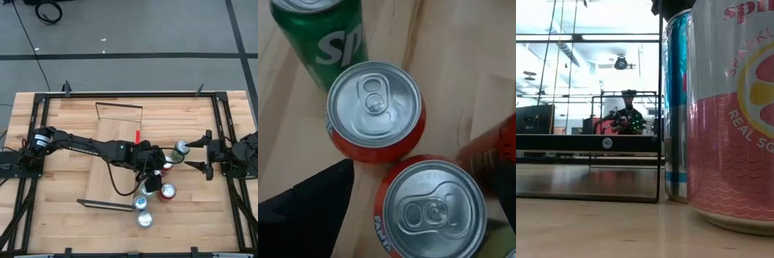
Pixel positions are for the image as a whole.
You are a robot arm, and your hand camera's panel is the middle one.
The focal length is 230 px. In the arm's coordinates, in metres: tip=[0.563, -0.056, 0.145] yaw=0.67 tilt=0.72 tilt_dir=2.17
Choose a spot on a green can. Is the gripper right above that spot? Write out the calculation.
Green can: at (321, 32)
Going straight down, the gripper lands at: (422, 177)
Error right in the picture ≈ -0.068 m
Error up in the picture ≈ 0.102 m
Picture right, in the arm's axes = (cos(yaw), sin(yaw)) = (cos(0.67), sin(0.67)) = (0.784, 0.621)
Picture up, in the arm's axes = (-sin(yaw), cos(yaw)) = (-0.621, 0.784)
Move = error right × picture right + error up × picture up = -0.068 × (0.784, 0.621) + 0.102 × (-0.621, 0.784) = (-0.117, 0.038) m
Goal = tip + move = (0.563, -0.056) + (-0.117, 0.038) = (0.446, -0.018) m
Length of the move = √((-0.117)² + 0.038²) = 0.123 m
Lined up (within 0.02 m)? 0.123 ≥ 0.02, so no
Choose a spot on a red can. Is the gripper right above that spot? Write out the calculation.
Red can: at (375, 111)
Going straight down, the gripper lands at: (422, 177)
Error right in the picture ≈ -0.027 m
Error up in the picture ≈ 0.038 m
Picture right, in the arm's axes = (cos(yaw), sin(yaw)) = (cos(0.67), sin(0.67)) = (0.784, 0.621)
Picture up, in the arm's axes = (-sin(yaw), cos(yaw)) = (-0.621, 0.784)
Move = error right × picture right + error up × picture up = -0.027 × (0.784, 0.621) + 0.038 × (-0.621, 0.784) = (-0.045, 0.013) m
Goal = tip + move = (0.563, -0.056) + (-0.045, 0.013) = (0.518, -0.043) m
Length of the move = √((-0.045)² + 0.013²) = 0.047 m
Lined up (within 0.02 m)? 0.047 ≥ 0.02, so no
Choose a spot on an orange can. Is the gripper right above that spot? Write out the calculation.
Orange can: at (433, 208)
Going straight down, the gripper lands at: (422, 177)
Error right in the picture ≈ 0.005 m
Error up in the picture ≈ -0.015 m
Picture right, in the arm's axes = (cos(yaw), sin(yaw)) = (cos(0.67), sin(0.67)) = (0.784, 0.621)
Picture up, in the arm's axes = (-sin(yaw), cos(yaw)) = (-0.621, 0.784)
Move = error right × picture right + error up × picture up = 0.005 × (0.784, 0.621) + (-0.015) × (-0.621, 0.784) = (0.013, -0.009) m
Goal = tip + move = (0.563, -0.056) + (0.013, -0.009) = (0.576, -0.065) m
Length of the move = √(0.013² + (-0.009)²) = 0.016 m
Lined up (within 0.02 m)? 0.016 < 0.02, so yes
